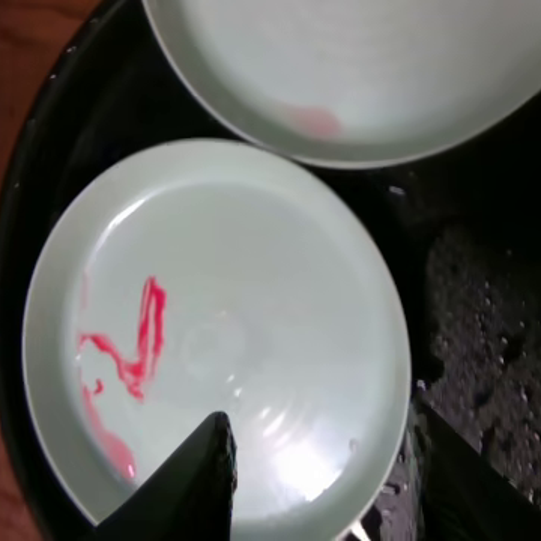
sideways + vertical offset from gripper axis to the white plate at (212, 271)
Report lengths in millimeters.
Move 43 millimeters to the left and 21 millimeters down.

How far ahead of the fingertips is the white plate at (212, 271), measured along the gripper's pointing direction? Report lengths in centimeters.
Estimated 12.7 centimeters.

